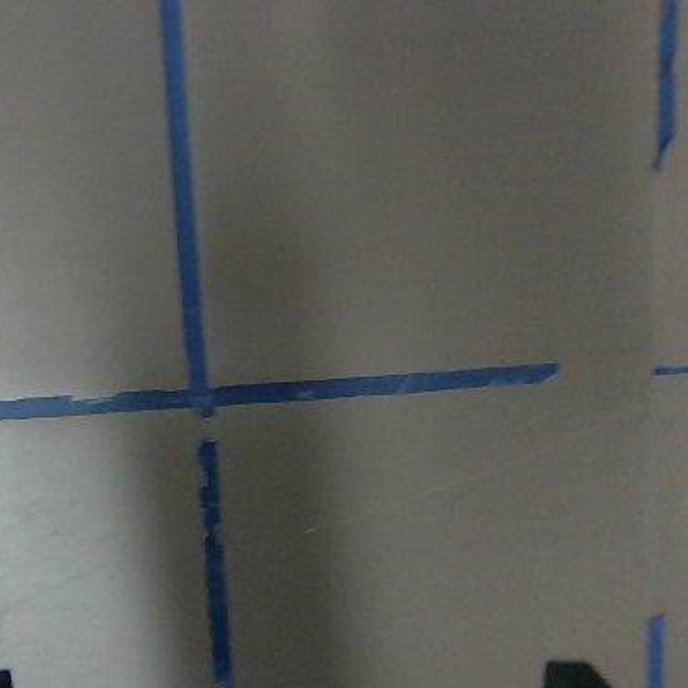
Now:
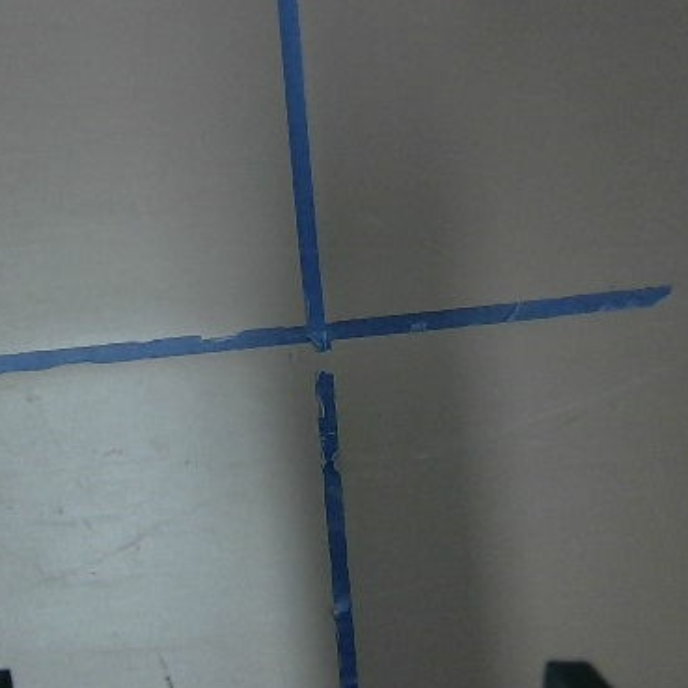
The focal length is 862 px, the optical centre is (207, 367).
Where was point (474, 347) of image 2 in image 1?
[363, 416]
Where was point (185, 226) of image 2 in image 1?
[59, 280]
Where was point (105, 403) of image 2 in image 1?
out of view
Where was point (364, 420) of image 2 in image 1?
[248, 490]
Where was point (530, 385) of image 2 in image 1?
[419, 456]
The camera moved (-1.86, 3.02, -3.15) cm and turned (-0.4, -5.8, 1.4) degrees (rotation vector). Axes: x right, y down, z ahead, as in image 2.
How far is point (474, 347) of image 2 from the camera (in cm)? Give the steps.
In image 1: (363, 416)
Lens distortion: small
Corrected for the turn = (363, 416) rotated by (0.4, 5.8, -1.4) degrees = (456, 406)
Shift in y = 406 − 347 = 59 px
Pixels from centre = 406 − 367 = 39 px
Depth = (focal length × move down − pixels from centre × move ahead) ÷ shift = (862 × 3.02 − 39 × (-3.15)) ÷ 59 = (2603.24 − (-122.85)) ÷ 59 = 2726.09 ÷ 59 = 46.2 cm
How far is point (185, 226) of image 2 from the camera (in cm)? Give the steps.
In image 1: (59, 280)
Lens distortion: small
Corrected for the turn = (59, 280) rotated by (0.4, 5.8, -1.4) degrees = (145, 278)
Shift in y = 278 − 226 = 52 px
Pixels from centre = 278 − 367 = -89 px
Depth = (focal length × move down − pixels from centre × move ahead) ÷ shift = (862 × 3.02 − (-89) × (-3.15)) ÷ 52 = (2603.24 − 280.35) ÷ 52 = 2322.89 ÷ 52 = 44.7 cm
